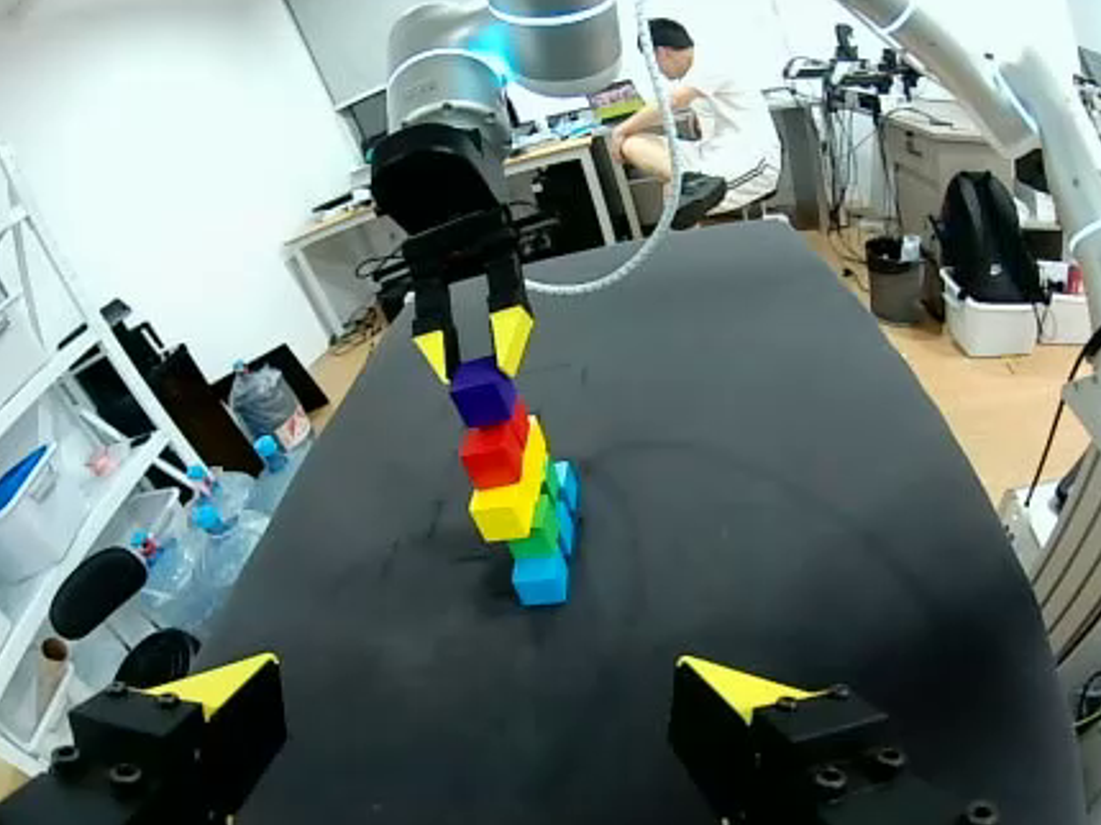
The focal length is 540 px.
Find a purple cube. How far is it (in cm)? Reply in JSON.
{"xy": [485, 393], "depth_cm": 31.5}
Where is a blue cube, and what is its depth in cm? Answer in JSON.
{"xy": [536, 577], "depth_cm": 35.2}
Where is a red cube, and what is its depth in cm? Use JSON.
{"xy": [490, 454], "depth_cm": 32.6}
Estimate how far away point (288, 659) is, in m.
0.409
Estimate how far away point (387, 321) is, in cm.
304.9
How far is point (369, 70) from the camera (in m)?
2.779
